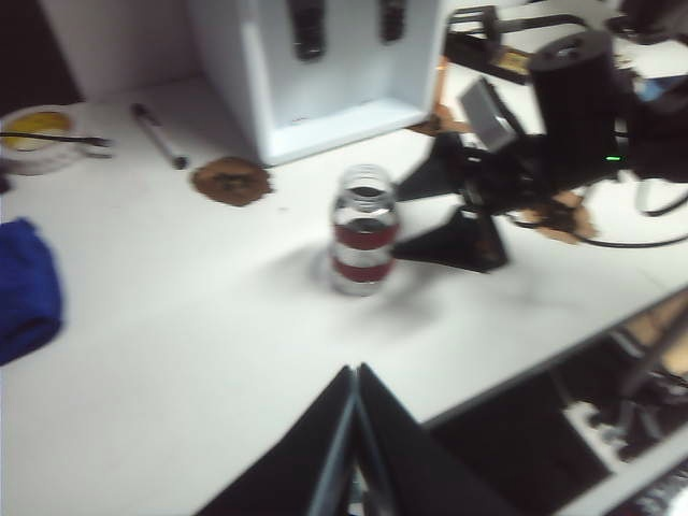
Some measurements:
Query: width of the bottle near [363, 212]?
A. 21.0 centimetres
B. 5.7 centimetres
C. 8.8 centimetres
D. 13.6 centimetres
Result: B
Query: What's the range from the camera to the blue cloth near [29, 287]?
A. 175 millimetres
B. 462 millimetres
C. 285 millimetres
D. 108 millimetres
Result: B
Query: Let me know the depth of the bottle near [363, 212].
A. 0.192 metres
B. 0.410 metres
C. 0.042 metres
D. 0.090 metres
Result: B
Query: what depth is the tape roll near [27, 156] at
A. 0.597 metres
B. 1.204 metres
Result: A
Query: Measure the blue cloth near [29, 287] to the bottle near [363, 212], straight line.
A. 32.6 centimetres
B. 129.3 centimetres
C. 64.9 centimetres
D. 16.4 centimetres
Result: A
